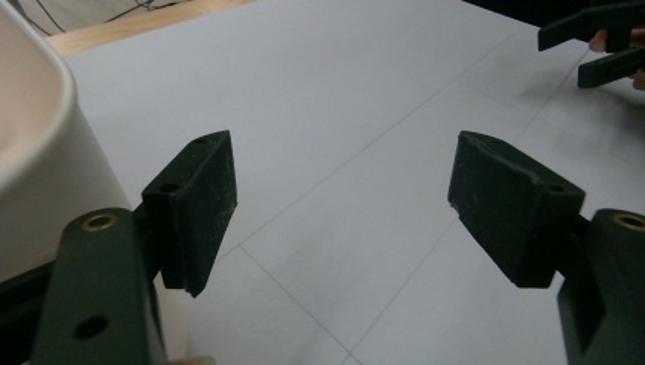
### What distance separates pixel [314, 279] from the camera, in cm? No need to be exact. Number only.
20

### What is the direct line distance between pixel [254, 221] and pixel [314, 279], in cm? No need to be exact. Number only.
6

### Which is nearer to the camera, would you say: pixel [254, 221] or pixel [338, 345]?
pixel [338, 345]

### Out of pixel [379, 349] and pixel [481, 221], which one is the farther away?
pixel [379, 349]

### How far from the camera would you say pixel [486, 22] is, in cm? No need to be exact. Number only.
50

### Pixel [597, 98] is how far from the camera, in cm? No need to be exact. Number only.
38

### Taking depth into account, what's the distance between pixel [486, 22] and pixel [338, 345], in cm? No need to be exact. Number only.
53

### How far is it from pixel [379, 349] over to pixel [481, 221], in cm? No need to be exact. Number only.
11

